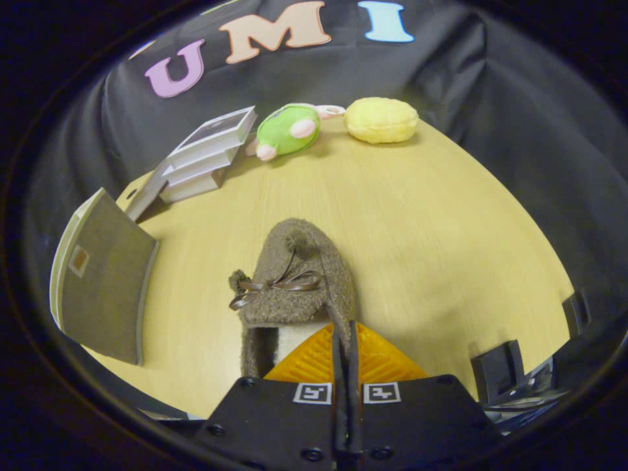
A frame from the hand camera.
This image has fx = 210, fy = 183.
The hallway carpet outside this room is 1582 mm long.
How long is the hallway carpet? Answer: 1582 mm
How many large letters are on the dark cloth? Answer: There are three large letters.
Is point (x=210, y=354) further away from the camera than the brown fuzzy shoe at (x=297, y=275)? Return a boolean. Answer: True
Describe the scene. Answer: A gripper with orange fingers reaches over a light wooden table, close to a fuzzy brown shoe with a bow. Plush toys, a stack of white boxes and a grey fabric-like object sit around the table. Dark cloth hangs behind it, with colourful letters at the top.
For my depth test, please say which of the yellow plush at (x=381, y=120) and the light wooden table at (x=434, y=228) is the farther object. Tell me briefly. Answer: Probably the yellow plush.
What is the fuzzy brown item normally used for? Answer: It is worn on the foot to keep it warm and covered.
